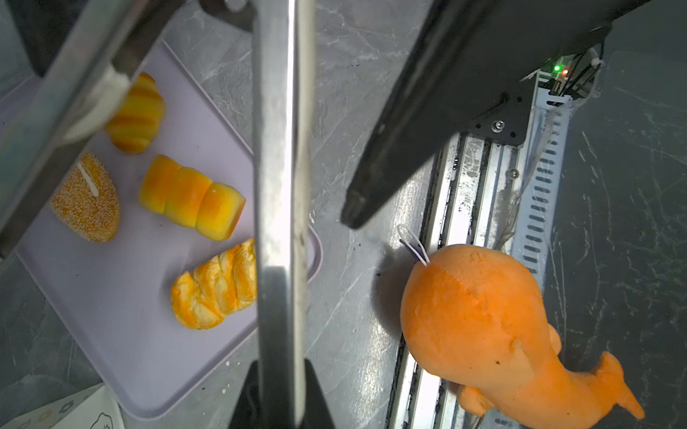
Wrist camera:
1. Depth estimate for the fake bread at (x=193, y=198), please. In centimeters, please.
Roughly 27.1 centimeters
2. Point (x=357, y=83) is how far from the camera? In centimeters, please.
Roughly 38.1 centimeters
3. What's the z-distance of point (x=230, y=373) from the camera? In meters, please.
Roughly 0.339 meters
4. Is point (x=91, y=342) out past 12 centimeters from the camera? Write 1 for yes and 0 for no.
1
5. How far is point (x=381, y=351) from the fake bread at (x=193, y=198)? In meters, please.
Roughly 0.254 meters
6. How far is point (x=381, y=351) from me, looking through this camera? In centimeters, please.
Roughly 36.9 centimeters
